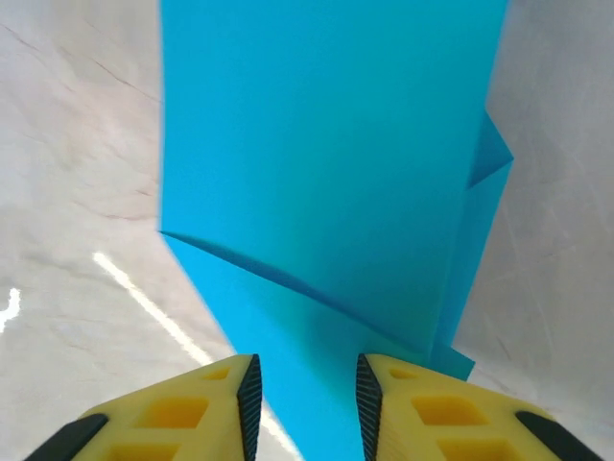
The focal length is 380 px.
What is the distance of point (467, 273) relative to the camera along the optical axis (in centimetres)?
9.5

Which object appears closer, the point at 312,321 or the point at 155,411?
the point at 155,411

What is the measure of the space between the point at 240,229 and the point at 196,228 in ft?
0.058

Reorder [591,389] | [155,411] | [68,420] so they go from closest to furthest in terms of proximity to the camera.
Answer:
[155,411], [591,389], [68,420]

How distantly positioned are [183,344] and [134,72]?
95mm

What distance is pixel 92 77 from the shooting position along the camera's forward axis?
12.8 cm

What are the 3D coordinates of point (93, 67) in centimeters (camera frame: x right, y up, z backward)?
(-7.1, 5.6, -12.7)

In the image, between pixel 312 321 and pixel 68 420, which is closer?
pixel 312 321

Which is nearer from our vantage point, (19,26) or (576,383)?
(576,383)

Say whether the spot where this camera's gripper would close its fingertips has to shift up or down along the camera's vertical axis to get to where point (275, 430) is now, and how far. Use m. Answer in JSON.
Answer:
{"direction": "down", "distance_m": 0.035}

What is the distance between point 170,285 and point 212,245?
0.028m

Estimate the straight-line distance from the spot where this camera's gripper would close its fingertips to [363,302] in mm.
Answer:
24

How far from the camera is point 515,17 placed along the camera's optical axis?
0.081 m

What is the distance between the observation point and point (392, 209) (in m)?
0.095

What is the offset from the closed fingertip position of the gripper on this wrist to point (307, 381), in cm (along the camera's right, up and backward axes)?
(0.0, -1.1, -2.4)

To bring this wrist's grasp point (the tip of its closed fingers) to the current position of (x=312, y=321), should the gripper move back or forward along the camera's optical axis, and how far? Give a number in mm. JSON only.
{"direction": "forward", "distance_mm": 18}

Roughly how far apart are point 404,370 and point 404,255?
0.094ft

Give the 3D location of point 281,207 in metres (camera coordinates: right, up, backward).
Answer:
(-0.006, 0.007, -0.107)

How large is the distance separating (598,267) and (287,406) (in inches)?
3.77

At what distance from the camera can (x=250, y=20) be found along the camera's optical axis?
0.100m

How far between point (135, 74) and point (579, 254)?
0.444 feet

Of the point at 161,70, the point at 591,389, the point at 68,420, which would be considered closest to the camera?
the point at 591,389

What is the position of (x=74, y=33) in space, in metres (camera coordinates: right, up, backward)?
(-0.077, 0.067, -0.126)

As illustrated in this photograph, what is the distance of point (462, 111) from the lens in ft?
0.279

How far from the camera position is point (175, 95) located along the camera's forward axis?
11.6 centimetres

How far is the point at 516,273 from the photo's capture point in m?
0.092

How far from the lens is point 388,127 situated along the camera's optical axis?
0.299 ft
